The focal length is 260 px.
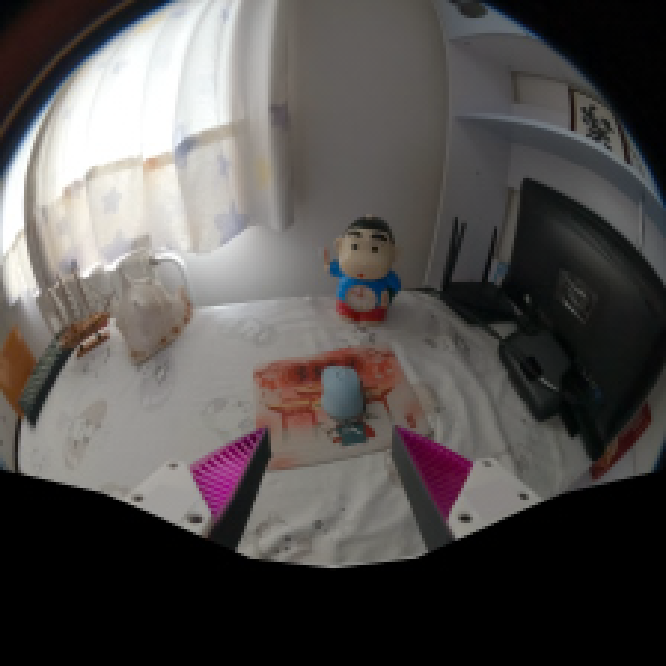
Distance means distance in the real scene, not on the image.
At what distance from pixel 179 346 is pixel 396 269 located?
700 mm

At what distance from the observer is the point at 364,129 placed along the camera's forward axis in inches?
21.40

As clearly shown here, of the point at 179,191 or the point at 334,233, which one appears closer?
the point at 179,191

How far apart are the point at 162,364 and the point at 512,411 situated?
0.695 m

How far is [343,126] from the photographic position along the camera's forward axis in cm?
53.3

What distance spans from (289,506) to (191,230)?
2.138 feet

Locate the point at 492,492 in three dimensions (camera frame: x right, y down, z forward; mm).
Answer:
(61, 61, 70)

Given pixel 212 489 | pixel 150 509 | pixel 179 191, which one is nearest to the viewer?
pixel 150 509

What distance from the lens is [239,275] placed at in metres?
0.791

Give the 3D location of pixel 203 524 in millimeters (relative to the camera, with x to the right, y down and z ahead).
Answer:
(-42, 62, 57)

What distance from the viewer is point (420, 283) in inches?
35.56

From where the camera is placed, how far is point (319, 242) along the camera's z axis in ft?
2.493

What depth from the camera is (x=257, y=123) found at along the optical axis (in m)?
0.471

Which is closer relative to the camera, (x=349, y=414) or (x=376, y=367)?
(x=349, y=414)

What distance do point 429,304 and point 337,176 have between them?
43.1 centimetres

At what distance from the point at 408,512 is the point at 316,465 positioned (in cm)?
14.6

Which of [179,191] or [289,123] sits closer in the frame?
[289,123]

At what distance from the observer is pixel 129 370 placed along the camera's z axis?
41.9 cm

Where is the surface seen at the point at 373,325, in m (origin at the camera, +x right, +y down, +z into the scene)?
(0.085, -0.014, 0.552)

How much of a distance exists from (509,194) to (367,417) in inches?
34.65

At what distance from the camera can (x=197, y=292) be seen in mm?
801

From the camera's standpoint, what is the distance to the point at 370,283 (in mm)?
493

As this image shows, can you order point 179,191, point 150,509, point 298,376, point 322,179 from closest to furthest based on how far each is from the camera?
point 150,509 < point 298,376 < point 179,191 < point 322,179
